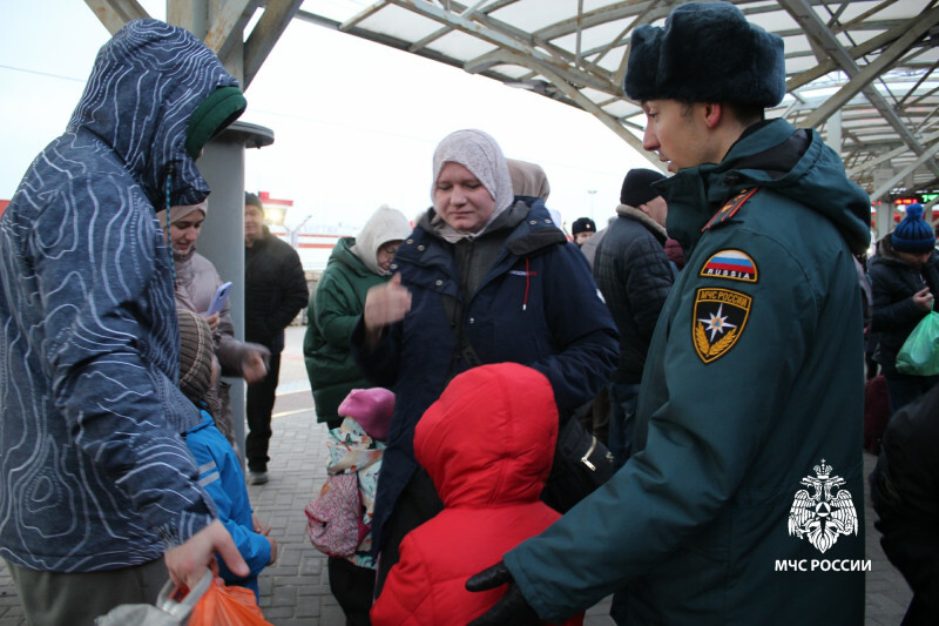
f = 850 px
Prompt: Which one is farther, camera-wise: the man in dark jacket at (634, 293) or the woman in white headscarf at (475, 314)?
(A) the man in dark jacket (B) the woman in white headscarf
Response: A

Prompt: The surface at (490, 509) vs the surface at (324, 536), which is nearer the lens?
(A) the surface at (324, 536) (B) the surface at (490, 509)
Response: B

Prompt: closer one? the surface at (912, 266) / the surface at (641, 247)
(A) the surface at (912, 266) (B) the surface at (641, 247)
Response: B

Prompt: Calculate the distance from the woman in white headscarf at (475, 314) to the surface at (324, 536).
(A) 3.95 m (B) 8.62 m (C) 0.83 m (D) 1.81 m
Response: C

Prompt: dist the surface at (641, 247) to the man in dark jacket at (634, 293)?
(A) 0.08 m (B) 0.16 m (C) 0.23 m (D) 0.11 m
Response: B

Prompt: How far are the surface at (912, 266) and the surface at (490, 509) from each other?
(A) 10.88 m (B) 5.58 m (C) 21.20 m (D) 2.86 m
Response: D

